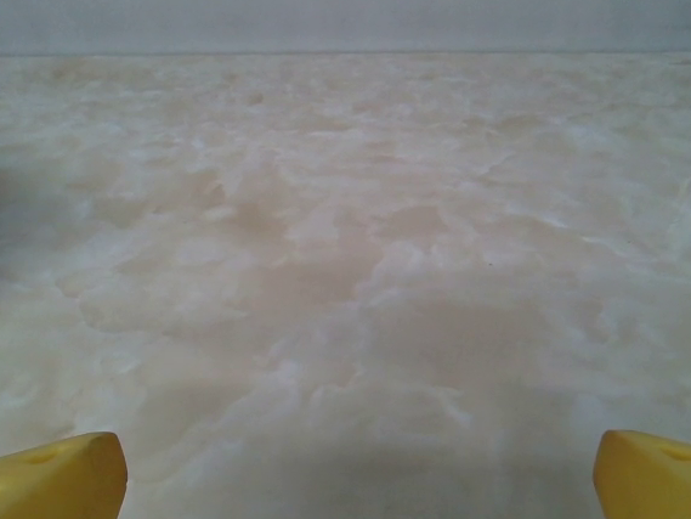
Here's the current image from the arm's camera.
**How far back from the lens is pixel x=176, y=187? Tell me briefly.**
Depth: 0.282 m.

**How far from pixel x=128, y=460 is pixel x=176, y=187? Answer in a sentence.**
That's roughly 0.163 m.

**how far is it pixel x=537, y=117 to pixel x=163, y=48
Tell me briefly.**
About 0.353 m, straight-line.

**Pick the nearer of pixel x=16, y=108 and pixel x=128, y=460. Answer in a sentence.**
Pixel x=128, y=460 is nearer.

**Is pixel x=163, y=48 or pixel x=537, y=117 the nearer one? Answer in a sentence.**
Pixel x=537, y=117 is closest.

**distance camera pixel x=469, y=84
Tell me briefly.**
Depth: 0.357 m.

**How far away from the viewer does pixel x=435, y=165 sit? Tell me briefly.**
Close to 0.283 m.

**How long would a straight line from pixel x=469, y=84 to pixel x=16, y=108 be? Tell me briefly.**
Close to 0.341 m.

